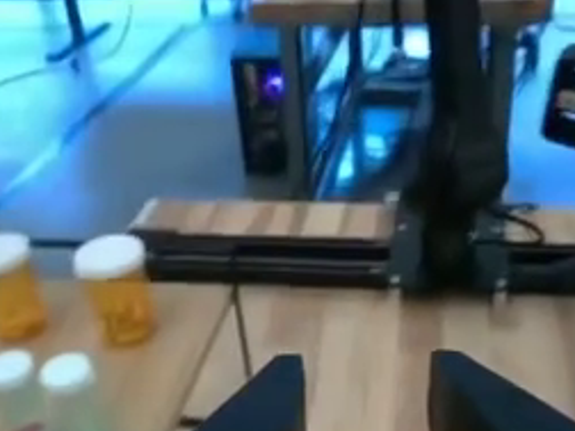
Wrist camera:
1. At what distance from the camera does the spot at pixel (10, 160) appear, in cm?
That's 316.8 cm.
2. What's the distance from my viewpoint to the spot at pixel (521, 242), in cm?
The camera is 81.8 cm from the spot at pixel (521, 242).
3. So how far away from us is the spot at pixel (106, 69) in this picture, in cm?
That's 414.3 cm.
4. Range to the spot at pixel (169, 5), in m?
It's roughly 4.764 m from the lens.
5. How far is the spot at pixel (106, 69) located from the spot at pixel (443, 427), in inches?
About 167.6 in apart.
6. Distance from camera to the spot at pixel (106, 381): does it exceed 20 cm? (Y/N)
Y.
